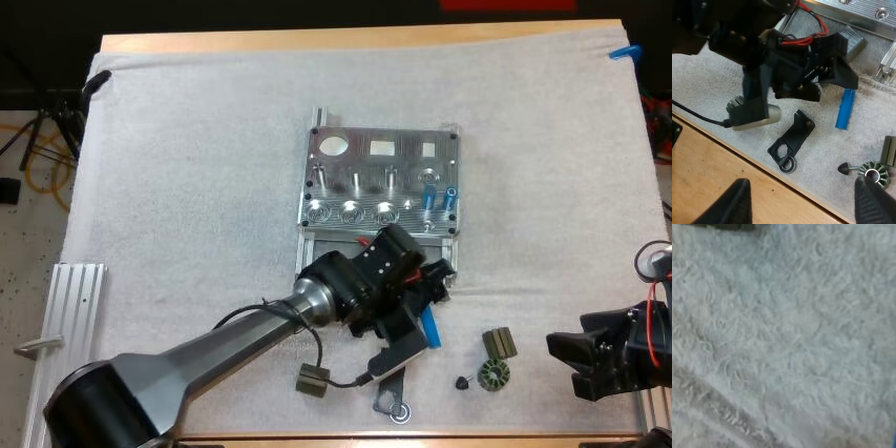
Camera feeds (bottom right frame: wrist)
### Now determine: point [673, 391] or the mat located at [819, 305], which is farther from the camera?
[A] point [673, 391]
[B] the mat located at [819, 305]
A

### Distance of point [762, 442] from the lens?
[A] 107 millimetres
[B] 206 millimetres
B

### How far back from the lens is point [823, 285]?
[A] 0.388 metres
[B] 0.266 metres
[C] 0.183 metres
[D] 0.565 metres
C

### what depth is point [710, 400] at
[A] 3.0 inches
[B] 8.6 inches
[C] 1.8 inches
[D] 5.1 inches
B

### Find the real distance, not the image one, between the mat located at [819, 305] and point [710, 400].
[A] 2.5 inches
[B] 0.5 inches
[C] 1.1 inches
A

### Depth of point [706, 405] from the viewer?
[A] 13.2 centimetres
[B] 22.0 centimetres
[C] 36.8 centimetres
B

